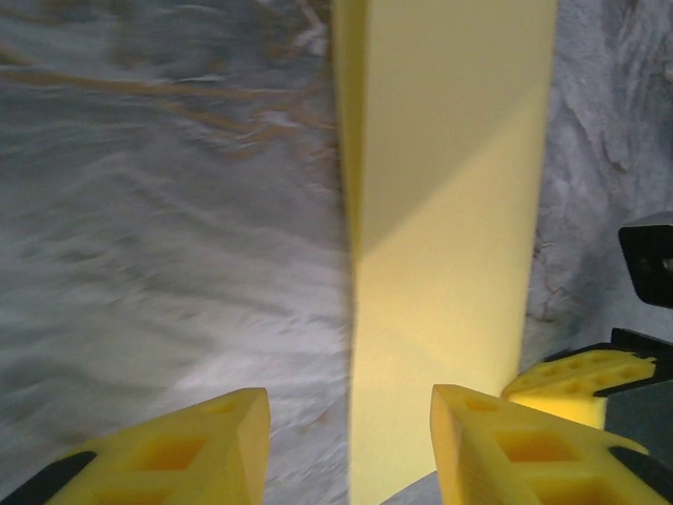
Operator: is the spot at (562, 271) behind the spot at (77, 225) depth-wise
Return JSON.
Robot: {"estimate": true}
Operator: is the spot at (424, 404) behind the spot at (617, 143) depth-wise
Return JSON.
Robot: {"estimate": false}
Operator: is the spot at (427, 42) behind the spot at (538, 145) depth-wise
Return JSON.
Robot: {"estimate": false}
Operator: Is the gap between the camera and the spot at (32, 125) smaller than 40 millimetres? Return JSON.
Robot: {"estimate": false}
